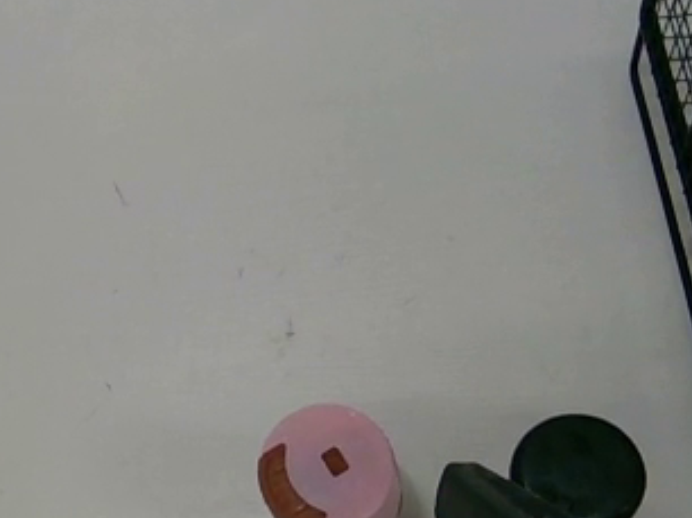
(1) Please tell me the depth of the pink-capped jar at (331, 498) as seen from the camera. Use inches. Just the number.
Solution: 11.3
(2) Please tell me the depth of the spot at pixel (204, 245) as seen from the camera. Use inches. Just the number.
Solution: 18.4
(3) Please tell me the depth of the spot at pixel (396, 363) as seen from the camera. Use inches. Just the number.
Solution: 16.6
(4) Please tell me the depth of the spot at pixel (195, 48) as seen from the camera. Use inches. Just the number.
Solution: 21.0
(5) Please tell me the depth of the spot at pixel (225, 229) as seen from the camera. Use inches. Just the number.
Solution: 18.5
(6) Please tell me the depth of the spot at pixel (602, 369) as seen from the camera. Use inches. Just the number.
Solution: 16.2
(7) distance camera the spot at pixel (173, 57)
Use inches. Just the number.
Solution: 21.0
